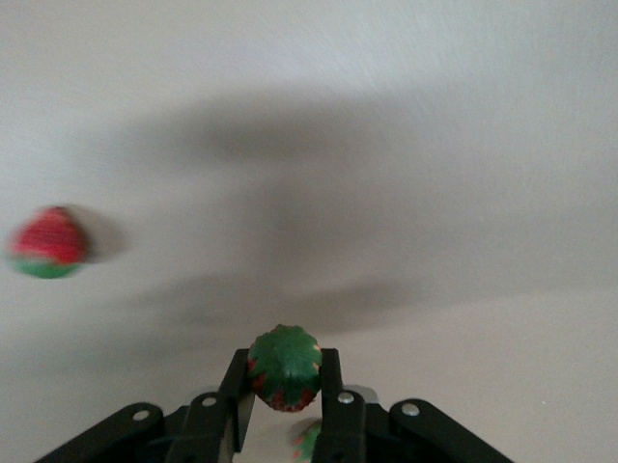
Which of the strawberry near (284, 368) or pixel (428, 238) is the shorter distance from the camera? strawberry near (284, 368)
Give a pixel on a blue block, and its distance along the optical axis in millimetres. blue block not found
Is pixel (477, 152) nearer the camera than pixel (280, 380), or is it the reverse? pixel (280, 380)
